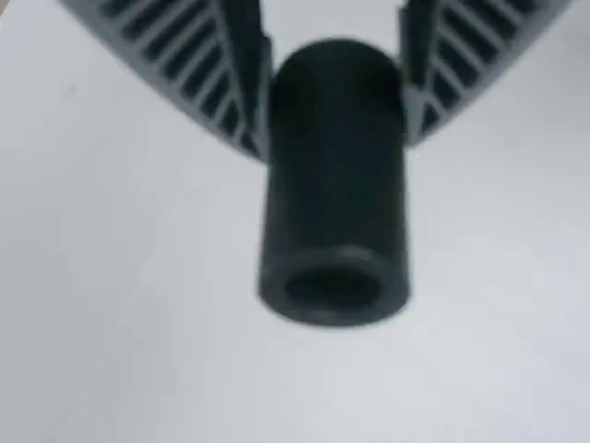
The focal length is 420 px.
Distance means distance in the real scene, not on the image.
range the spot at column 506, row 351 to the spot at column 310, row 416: 15.3 cm
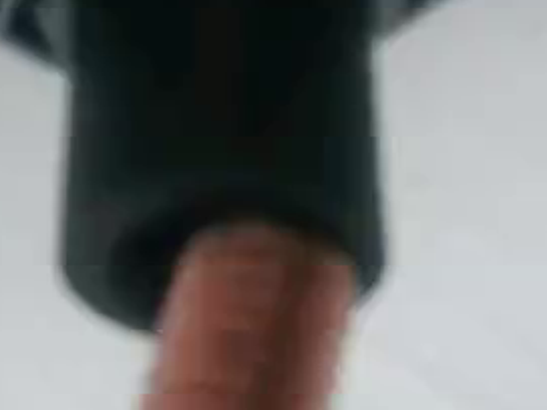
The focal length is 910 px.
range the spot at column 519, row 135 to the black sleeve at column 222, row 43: 23.5 cm
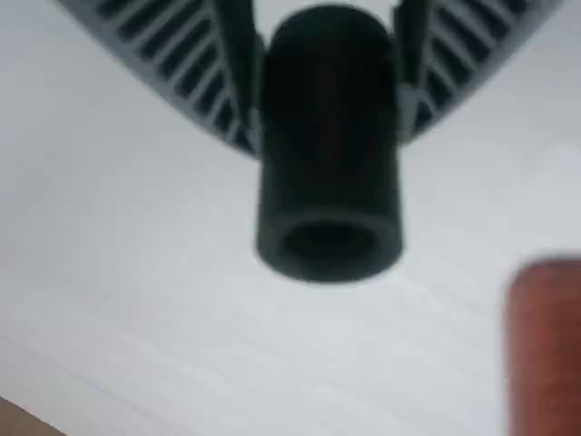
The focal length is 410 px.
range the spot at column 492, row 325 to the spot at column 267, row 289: 13.1 cm
